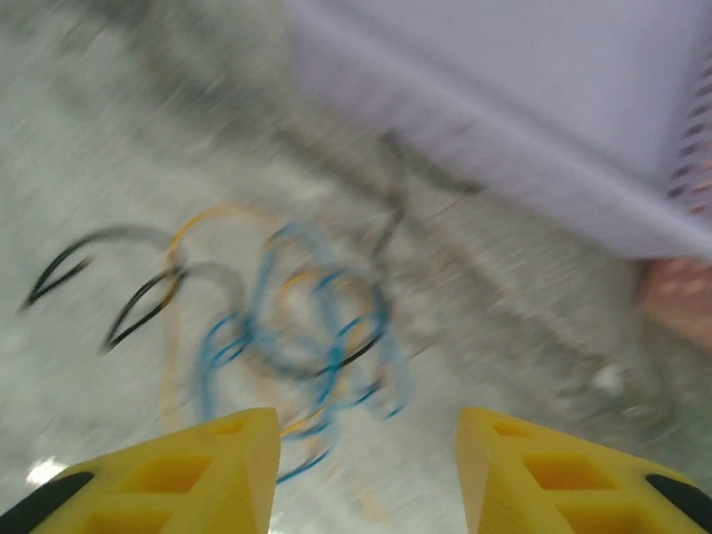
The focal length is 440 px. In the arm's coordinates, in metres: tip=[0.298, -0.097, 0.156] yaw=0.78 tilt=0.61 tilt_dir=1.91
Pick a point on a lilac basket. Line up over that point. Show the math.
Lilac basket: pixel (572, 106)
Going straight down, the gripper lands at: (290, 361)
Gap right in the picture ≈ 0.174 m
Gap up in the picture ≈ 0.154 m
Picture right, in the arm's axes = (cos(yaw), sin(yaw)) = (cos(0.78), sin(0.78)) = (0.711, 0.703)
Picture up, in the arm's axes = (-sin(yaw), cos(yaw)) = (-0.703, 0.711)
Move = gap right × picture right + gap up × picture up = 0.174 × (0.711, 0.703) + 0.154 × (-0.703, 0.711) = (0.015, 0.232) m
Target = tip + move = (0.298, -0.097) + (0.015, 0.232) = (0.313, 0.135) m
Length of the move = √(0.015² + 0.232²) = 0.232 m
Lined up already (within 0.02 m)? 0.232 ≥ 0.02, so no
